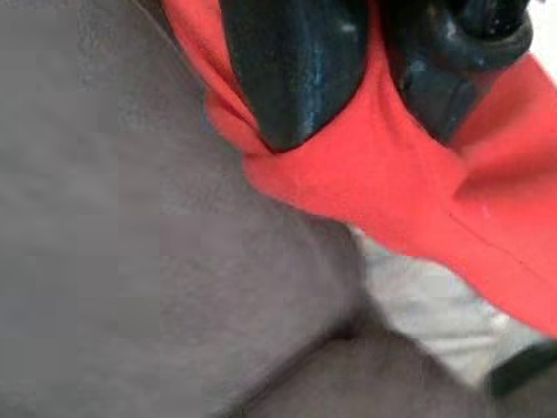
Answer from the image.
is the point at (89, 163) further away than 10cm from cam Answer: yes
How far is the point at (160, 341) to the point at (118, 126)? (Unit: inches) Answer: 5.7in
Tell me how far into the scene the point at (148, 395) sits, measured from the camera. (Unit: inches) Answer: 14.4in
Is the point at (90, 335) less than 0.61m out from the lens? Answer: yes
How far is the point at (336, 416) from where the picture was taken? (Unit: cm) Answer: 35.6cm
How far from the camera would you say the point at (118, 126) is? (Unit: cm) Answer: 30.5cm
